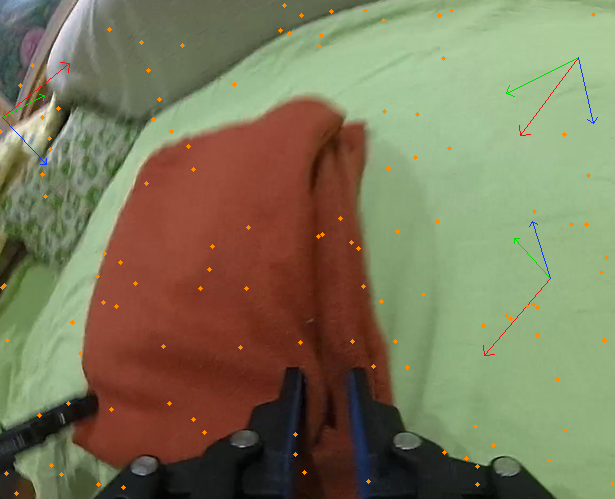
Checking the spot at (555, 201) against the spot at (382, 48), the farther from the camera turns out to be the spot at (382, 48).
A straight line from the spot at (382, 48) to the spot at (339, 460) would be 34.3cm long.
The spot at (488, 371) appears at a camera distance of 10.1cm.
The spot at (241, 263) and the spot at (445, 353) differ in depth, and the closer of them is the spot at (445, 353).
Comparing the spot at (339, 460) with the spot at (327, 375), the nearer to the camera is the spot at (339, 460).
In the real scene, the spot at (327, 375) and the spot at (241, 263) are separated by 6.2cm, point to point.
